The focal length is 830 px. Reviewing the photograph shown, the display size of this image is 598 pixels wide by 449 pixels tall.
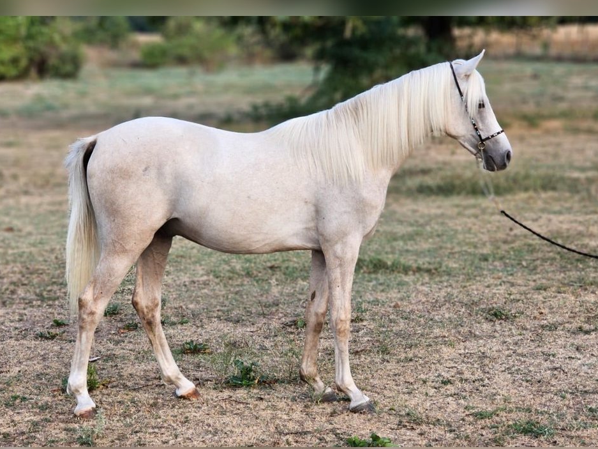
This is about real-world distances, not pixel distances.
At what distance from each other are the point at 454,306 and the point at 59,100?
21210mm

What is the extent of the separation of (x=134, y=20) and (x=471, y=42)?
539 inches

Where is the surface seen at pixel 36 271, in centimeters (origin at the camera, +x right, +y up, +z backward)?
(-260, -46, -811)

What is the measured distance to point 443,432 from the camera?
4.68 m

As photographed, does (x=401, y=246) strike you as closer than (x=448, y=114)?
No

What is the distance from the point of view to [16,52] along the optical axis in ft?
109

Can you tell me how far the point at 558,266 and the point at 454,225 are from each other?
1888mm

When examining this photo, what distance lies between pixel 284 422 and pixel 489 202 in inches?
265

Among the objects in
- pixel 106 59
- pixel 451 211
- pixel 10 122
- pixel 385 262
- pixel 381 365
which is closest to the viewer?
pixel 381 365

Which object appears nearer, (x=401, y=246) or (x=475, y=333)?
(x=475, y=333)

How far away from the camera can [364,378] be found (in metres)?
5.53

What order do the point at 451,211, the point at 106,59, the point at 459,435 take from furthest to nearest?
1. the point at 106,59
2. the point at 451,211
3. the point at 459,435

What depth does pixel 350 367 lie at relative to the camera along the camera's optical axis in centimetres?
563

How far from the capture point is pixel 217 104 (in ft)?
76.1

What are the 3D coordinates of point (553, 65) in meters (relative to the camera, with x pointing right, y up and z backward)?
(9.82, 6.14, -32.23)

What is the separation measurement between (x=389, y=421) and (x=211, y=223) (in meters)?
1.56

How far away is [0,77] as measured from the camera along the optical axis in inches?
1323

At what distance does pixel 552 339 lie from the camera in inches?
243

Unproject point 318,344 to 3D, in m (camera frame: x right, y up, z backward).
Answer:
(0.12, -0.78, -5.40)

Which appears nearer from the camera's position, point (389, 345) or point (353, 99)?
point (353, 99)

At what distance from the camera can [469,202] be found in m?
11.0

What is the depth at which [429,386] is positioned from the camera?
536cm

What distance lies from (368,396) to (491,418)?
778mm
